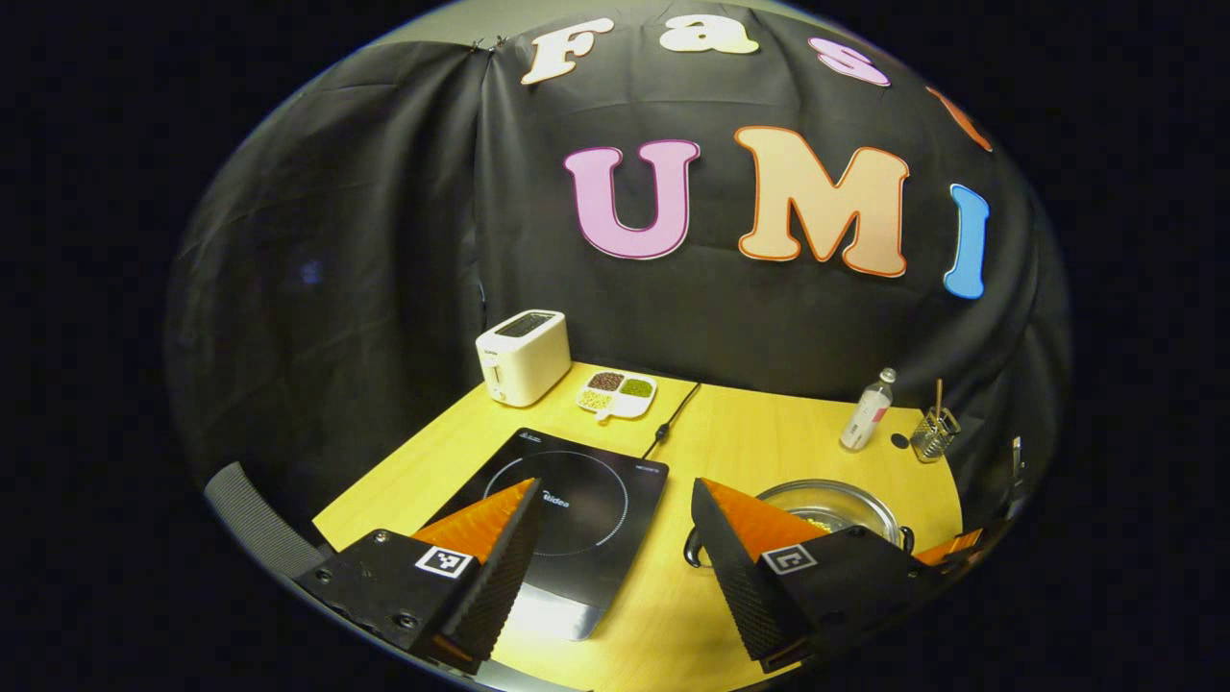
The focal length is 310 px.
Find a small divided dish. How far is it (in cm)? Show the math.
Position in the image: (617, 392)
Opposite edges: (577, 395), (653, 395)
Size in pixels = 653 - 577 = 76 px
Actual size ≈ 15.2 cm
Distance from the camera = focal length × actual size / size in pixels = 310 × 15.2 / 76 = 62.0 cm
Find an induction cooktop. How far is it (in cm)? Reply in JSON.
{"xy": [600, 486], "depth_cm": 35.8}
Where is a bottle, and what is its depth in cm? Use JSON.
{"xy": [877, 395], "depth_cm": 37.0}
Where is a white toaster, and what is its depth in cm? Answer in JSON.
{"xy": [523, 344], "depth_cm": 53.2}
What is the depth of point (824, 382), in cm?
53.3
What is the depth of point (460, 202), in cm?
63.9
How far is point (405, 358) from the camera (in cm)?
62.1
